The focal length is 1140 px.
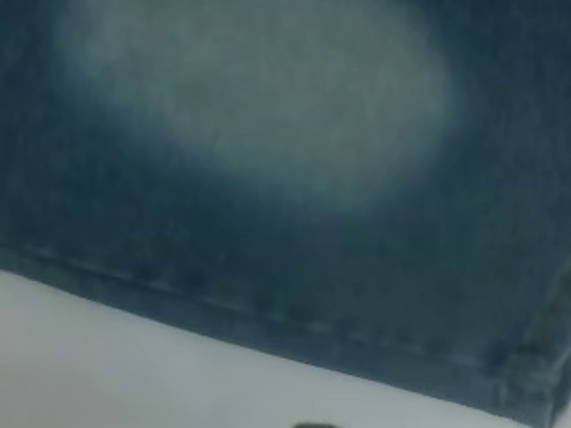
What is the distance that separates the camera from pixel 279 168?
46.8cm

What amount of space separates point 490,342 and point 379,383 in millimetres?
44

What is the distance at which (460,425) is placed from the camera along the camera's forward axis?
428mm

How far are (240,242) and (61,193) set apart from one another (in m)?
0.09

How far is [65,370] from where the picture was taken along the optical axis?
470mm

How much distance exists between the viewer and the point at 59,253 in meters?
0.48

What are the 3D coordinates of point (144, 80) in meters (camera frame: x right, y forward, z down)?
(-0.061, 0.492, -0.058)

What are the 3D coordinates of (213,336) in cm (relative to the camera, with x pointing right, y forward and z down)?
(-2.9, 45.7, 4.9)

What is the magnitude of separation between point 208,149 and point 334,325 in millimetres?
92

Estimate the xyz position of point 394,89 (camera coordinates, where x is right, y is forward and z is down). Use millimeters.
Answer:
(44, 465, -50)

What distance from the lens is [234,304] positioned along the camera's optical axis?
45.8cm

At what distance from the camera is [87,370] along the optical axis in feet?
1.53

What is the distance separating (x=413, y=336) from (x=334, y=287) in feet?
0.12

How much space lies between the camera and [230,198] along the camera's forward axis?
1.542 ft

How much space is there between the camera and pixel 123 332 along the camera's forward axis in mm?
467

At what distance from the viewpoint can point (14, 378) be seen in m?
0.47

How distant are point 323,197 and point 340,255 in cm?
2.5

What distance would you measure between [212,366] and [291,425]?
0.129ft
